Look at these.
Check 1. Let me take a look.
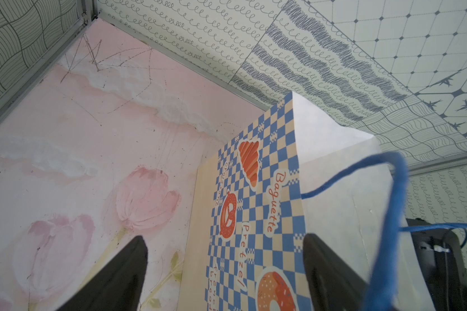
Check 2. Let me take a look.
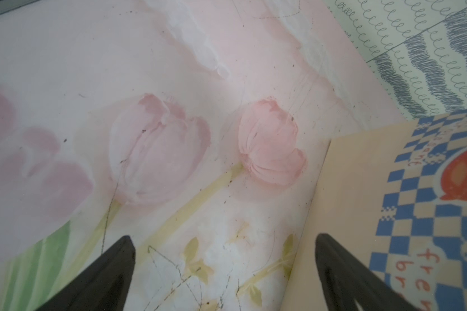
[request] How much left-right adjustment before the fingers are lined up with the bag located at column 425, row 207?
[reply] right by 12.9 cm
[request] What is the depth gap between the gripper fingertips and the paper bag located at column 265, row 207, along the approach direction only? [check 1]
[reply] 7.6 cm
